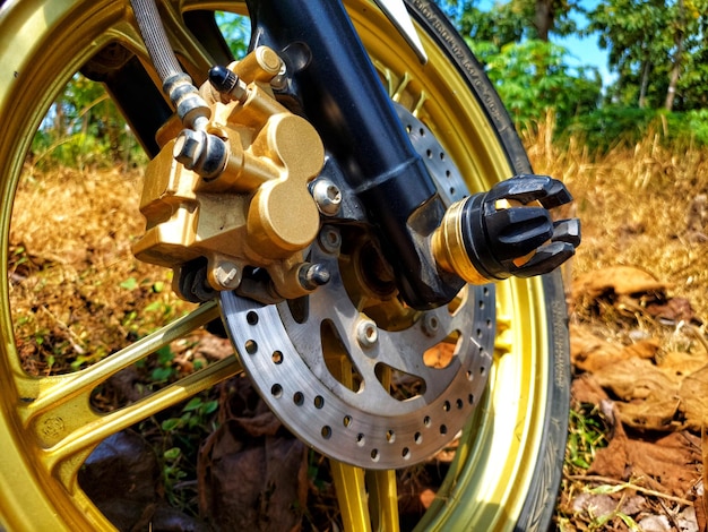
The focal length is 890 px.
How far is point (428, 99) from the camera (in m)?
0.811
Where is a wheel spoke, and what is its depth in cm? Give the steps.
Position in the image: (74, 393)
Opposite edges: (31, 429), (234, 357)
Apparent span = √((234 - 31)² + (429 - 357)²) = 215 px
Physical span ≈ 13.8 cm
Depth = focal length · physical span / apparent span = 890 · 13.8 / 215 = 57.1 cm
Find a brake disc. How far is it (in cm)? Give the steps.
Position in the image: (373, 354)
Opposite edges: (288, 426), (465, 191)
Apparent span = √((465 - 288)² + (426 - 191)²) = 294 px
Physical span ≈ 19.9 cm
Depth = focal length · physical span / apparent span = 890 · 19.9 / 294 = 60.2 cm
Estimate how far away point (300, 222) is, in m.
0.518
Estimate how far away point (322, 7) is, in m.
0.587
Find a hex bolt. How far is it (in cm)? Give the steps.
Position in the image: (201, 153)
Opposite edges: (175, 139), (225, 164)
Apparent span = √((225 - 175)² + (164 - 139)²) = 56 px
Physical span ≈ 3.1 cm
Depth = focal length · physical span / apparent span = 890 · 3.1 / 56 = 49.3 cm
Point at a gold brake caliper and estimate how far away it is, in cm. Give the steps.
Position in the image: (235, 185)
Opposite edges: (215, 289), (265, 46)
Apparent span = √((265 - 215)² + (289 - 46)²) = 248 px
Physical span ≈ 14.4 cm
Depth = focal length · physical span / apparent span = 890 · 14.4 / 248 = 51.7 cm
